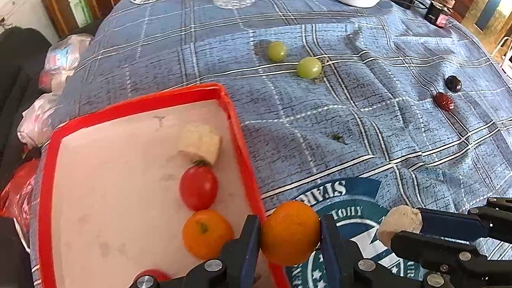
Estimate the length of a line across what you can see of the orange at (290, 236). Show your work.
True size ≈ 3.4 cm
Edges: (290, 200), (290, 266)
Apparent size = 266 - 200 = 66 px
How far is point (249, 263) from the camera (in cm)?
8.6
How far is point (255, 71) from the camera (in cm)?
25.0
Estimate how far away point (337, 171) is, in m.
0.197
